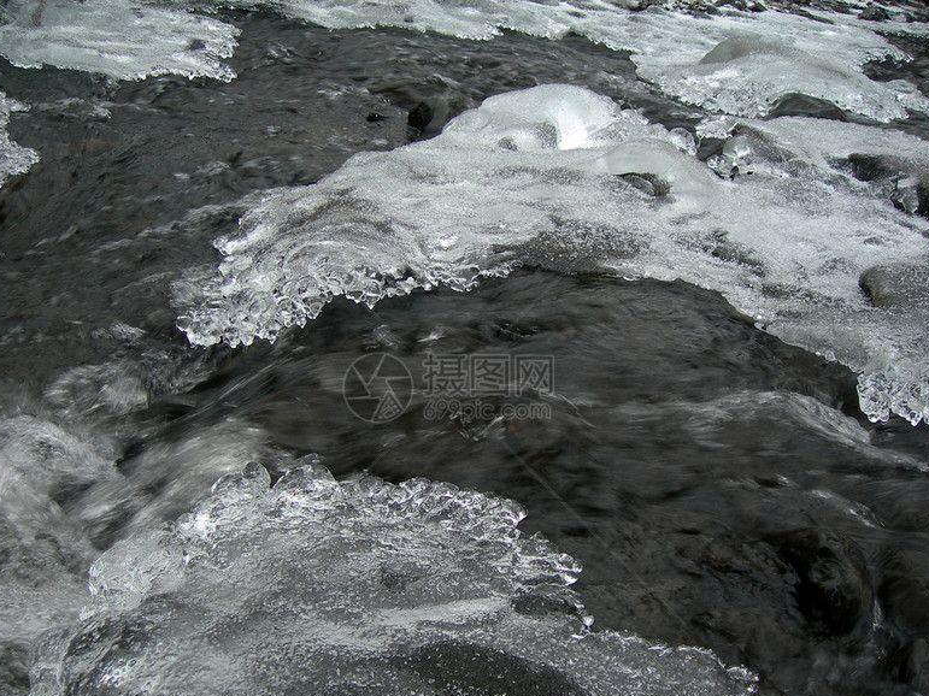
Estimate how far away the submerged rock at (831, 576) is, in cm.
197.4
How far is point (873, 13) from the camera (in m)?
8.371
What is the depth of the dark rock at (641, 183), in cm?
420.3
